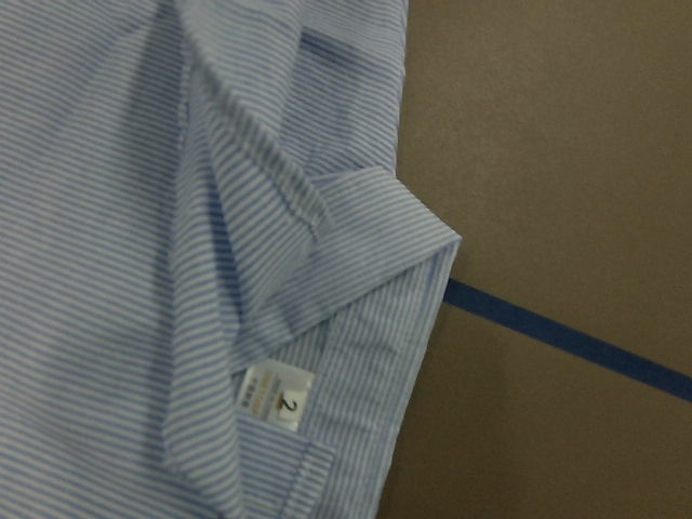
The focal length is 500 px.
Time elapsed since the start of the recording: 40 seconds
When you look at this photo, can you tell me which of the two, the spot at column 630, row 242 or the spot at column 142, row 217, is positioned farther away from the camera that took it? spot at column 630, row 242
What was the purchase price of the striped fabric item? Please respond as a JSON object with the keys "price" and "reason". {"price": null, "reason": "The purchase price cannot be determined from the photo."}
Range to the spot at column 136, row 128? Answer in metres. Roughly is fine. 0.18
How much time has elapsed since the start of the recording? 40 seconds
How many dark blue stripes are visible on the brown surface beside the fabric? There is one dark blue stripe visible on the brown surface.
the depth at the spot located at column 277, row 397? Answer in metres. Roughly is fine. 0.18
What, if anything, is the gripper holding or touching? No gripper is visible in the photo, so it cannot be seen holding or touching anything.
